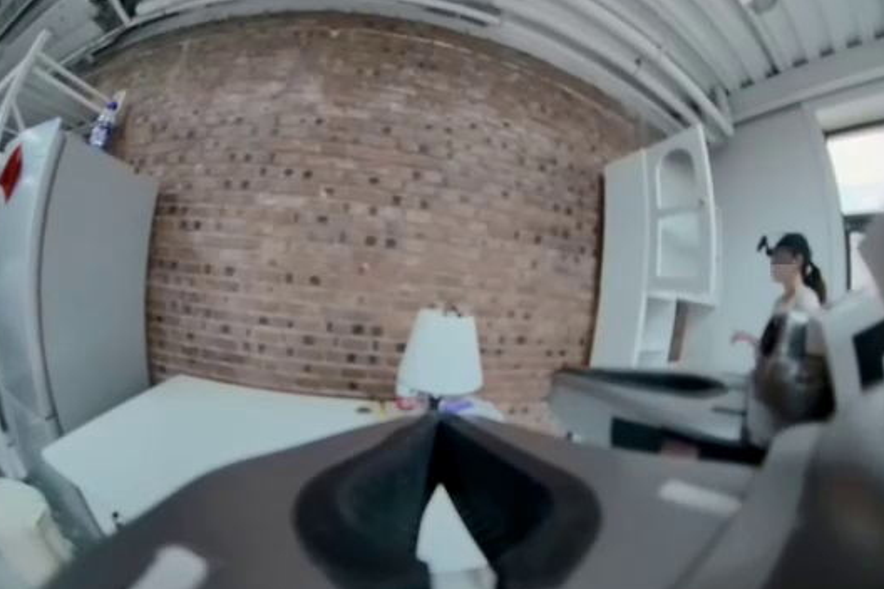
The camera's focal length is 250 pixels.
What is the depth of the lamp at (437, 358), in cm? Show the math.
Actual span ≈ 18.7 cm
Endpoints: (402, 358), (479, 358)
Span in the image = 479 - 402 = 77 px
Distance from the camera = focal length * actual span / span in the image = 250 * 18.7 / 77 = 60.7 cm
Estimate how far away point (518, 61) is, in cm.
105.0
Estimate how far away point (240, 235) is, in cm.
83.7
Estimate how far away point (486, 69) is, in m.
1.015
